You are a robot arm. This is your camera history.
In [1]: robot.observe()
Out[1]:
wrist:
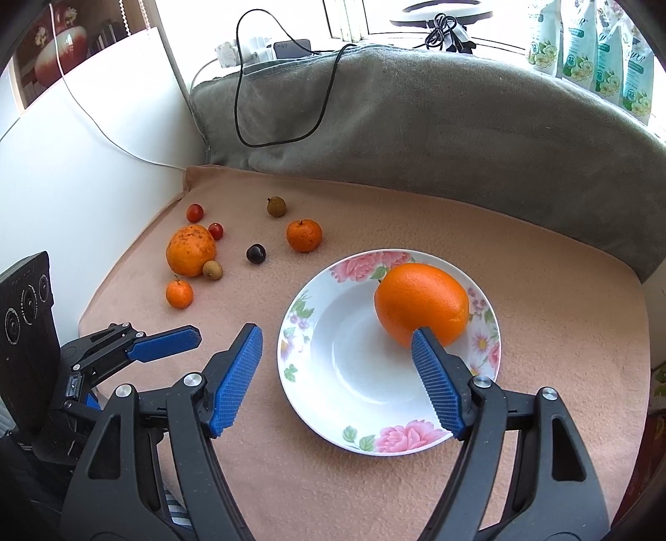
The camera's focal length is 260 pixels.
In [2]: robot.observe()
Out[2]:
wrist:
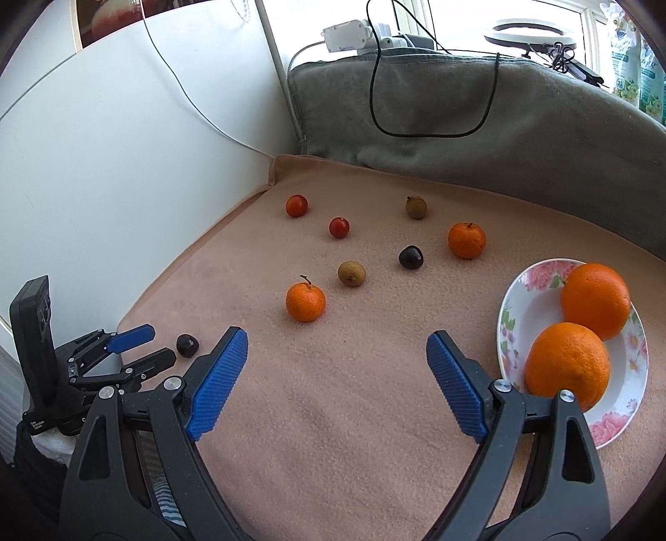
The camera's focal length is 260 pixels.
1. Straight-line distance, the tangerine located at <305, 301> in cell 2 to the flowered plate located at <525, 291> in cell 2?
19.6 cm.
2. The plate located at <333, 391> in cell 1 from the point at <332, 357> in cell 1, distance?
3.2 cm.
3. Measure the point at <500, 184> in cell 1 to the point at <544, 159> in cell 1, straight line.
6.2 cm.
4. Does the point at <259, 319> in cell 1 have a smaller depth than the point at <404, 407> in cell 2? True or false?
False.
